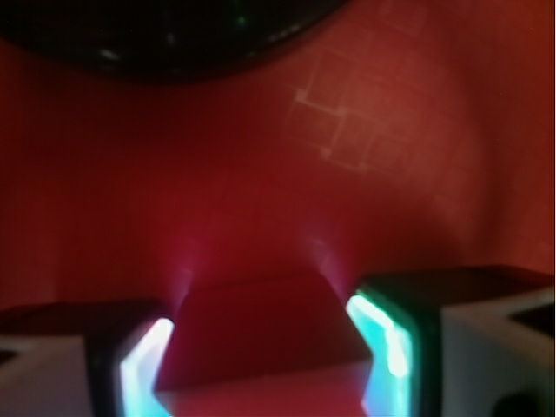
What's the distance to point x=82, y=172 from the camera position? roughly 2.2 inches
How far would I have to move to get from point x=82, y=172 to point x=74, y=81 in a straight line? roughly 0.7 inches
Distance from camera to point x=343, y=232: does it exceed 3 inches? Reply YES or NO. NO
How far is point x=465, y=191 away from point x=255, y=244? roughly 1.9 inches
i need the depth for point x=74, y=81 roughly 2.0 inches
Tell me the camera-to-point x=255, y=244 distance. roughly 2.4 inches
